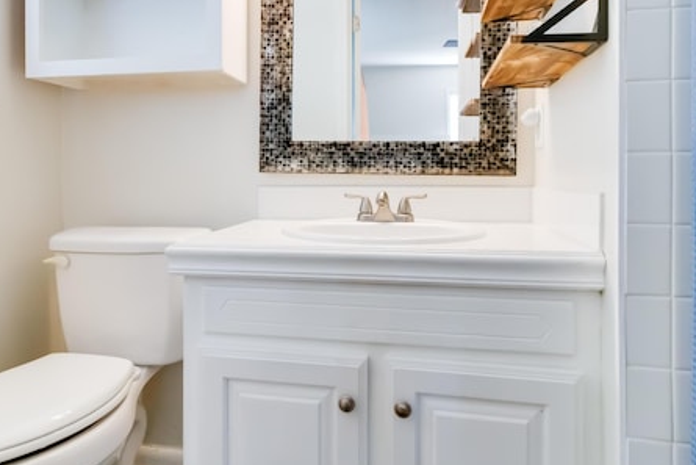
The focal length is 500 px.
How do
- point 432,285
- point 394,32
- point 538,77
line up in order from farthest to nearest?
point 394,32
point 538,77
point 432,285

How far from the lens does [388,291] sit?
3.16 ft

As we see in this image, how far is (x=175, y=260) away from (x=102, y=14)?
103 cm

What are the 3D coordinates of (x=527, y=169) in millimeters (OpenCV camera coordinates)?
(504, -180, 1436)

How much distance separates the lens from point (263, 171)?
1.52 m

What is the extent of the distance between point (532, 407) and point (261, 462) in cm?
52

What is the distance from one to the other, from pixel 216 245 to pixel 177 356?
56 centimetres

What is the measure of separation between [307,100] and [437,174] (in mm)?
446

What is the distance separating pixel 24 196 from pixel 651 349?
161 cm

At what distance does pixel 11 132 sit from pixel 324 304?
44.1 inches

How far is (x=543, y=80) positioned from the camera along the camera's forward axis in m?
1.20

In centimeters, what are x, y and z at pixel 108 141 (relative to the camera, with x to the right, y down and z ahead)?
(-80, -30, 159)

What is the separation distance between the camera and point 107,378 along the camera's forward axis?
1138 millimetres

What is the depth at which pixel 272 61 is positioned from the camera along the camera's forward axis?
1479mm

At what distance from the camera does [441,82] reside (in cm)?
143

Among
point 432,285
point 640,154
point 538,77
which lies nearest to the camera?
point 640,154

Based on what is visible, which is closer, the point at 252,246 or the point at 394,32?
the point at 252,246

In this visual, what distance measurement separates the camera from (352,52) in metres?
1.44

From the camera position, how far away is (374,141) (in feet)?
4.81

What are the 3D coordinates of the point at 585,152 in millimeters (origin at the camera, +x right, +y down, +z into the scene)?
(442, -152, 957)

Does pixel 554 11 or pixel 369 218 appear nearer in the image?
pixel 554 11

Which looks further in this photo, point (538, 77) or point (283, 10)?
point (283, 10)

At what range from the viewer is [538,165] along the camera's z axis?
1.39 metres
